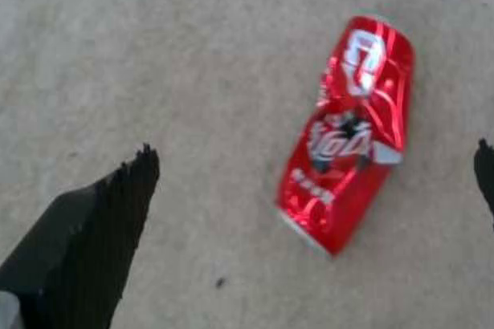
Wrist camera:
The distance from the camera to the red can is two hundred seventy-two millimetres.
Side to side, the width of the red can is about sixty-eight millimetres.
